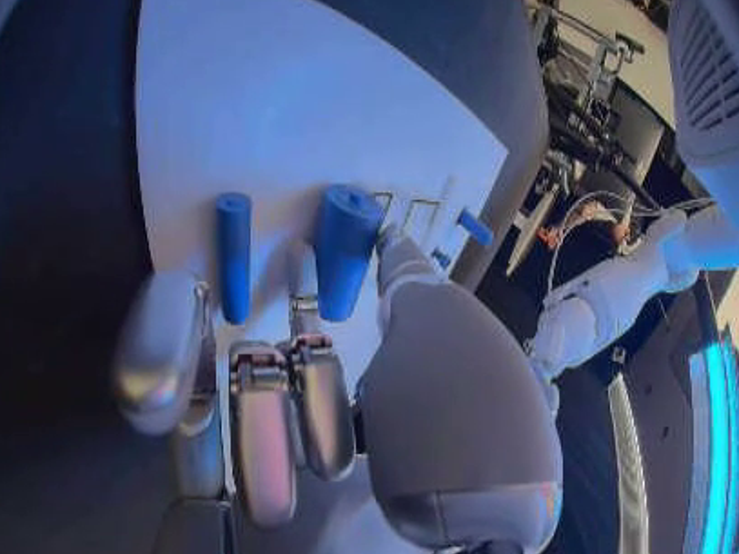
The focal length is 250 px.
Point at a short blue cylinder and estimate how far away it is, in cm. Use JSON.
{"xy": [233, 209], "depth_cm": 8.1}
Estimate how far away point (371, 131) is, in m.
0.12
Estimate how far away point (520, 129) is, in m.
0.28
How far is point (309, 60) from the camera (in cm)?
7.9
